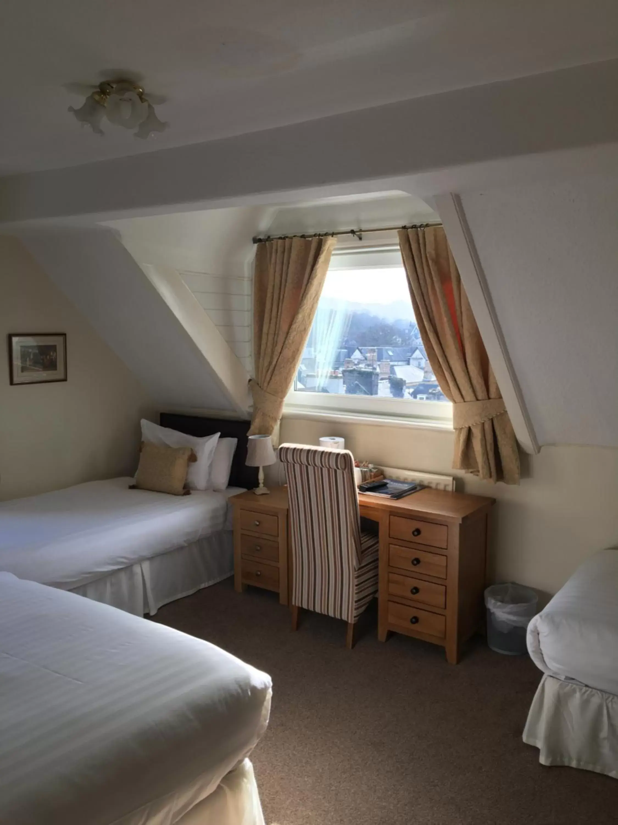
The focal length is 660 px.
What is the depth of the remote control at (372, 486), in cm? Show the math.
Edges: (358, 490), (387, 483)
True size across the view ≈ 15.7 cm
Apparent size = √((387 − 358)² + (490 − 483)²) = 30 px
Distance from the camera = focal length × true size ÷ apparent size = 660 × 15.7 ÷ 30 = 345.4 cm
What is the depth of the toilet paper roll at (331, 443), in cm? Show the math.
Edges: (319, 441), (344, 443)
True size across the view ≈ 15.1 cm
Apparent size = √((344 − 319)² + (443 − 441)²) = 25 px
Distance from the camera = focal length × true size ÷ apparent size = 660 × 15.1 ÷ 25 = 398.6 cm
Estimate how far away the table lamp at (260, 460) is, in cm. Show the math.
Edges: (262, 434), (257, 494)
True size across the view ≈ 35.6 cm
Apparent size = √((262 − 257)² + (494 − 434)²) = 60 px
Distance from the camera = focal length × true size ÷ apparent size = 660 × 35.6 ÷ 60 = 391.6 cm
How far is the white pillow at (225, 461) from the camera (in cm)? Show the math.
Edges: (227, 437), (216, 491)
True size across the view ≈ 35.8 cm
Apparent size = √((227 − 216)² + (491 − 437)²) = 55 px
Distance from the camera = focal length × true size ÷ apparent size = 660 × 35.8 ÷ 55 = 429.6 cm
